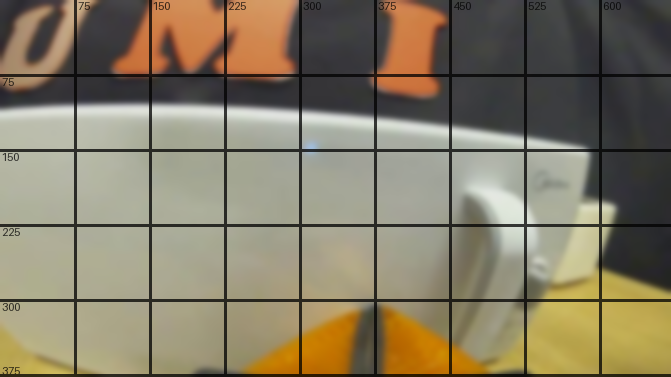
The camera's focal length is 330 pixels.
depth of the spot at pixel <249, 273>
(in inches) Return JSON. {"value_in": 5.4}
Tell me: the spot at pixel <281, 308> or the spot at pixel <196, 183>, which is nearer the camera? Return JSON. {"value": "spot at pixel <196, 183>"}
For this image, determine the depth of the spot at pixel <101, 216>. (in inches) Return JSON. {"value_in": 4.7}
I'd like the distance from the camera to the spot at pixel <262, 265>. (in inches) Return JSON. {"value_in": 5.4}
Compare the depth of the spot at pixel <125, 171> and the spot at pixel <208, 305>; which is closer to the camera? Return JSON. {"value": "spot at pixel <125, 171>"}
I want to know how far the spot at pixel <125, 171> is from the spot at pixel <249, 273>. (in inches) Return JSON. {"value_in": 2.9}
